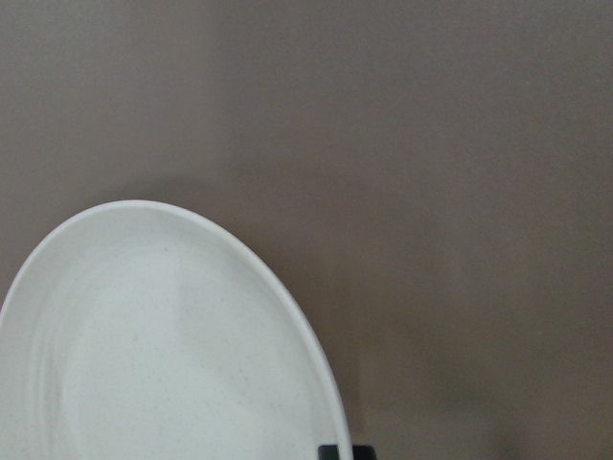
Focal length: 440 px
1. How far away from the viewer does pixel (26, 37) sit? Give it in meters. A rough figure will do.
0.23
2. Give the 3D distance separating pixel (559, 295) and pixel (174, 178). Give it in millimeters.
161
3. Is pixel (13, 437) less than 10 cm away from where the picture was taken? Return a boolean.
false
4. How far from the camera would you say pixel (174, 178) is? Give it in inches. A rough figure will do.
8
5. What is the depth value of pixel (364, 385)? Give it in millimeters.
177
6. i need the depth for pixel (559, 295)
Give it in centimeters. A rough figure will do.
15
